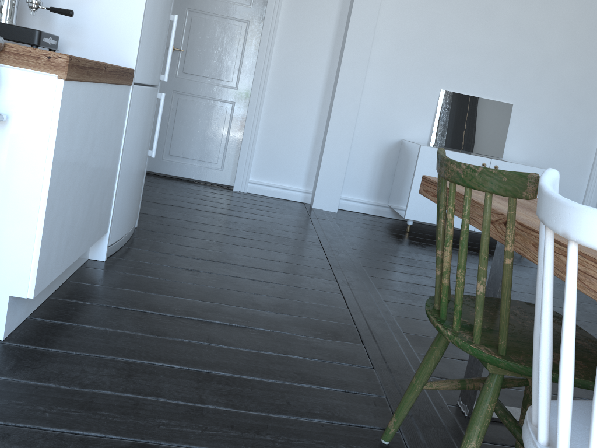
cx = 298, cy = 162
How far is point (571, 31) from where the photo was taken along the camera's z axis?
4663 millimetres

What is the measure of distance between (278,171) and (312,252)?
62.6 inches

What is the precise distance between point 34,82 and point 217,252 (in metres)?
1.52

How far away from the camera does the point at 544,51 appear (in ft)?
15.3

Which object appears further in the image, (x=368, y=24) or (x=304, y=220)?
(x=368, y=24)

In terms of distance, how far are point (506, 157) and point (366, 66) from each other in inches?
63.6

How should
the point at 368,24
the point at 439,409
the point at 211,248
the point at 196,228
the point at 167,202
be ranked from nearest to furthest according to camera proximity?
the point at 439,409
the point at 211,248
the point at 196,228
the point at 167,202
the point at 368,24

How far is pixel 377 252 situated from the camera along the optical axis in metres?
3.44

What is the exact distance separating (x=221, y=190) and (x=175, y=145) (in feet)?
1.92

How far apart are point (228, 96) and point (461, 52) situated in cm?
213

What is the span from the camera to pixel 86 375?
146cm

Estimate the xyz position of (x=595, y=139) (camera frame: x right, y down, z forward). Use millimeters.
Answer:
(2785, -216, 4814)

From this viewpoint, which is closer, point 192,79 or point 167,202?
point 167,202

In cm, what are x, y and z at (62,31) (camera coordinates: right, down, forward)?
(-101, -56, 219)

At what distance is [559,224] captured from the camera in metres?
0.69

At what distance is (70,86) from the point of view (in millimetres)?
1528

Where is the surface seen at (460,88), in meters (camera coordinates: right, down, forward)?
(1.47, -0.67, 4.65)

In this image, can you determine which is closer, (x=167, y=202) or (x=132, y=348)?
(x=132, y=348)

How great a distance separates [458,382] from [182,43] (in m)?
3.78

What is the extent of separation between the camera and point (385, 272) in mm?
3020

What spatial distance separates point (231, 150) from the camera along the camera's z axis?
4615 mm

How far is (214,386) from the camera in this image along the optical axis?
60.3 inches

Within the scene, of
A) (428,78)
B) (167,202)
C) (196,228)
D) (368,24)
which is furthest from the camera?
(428,78)
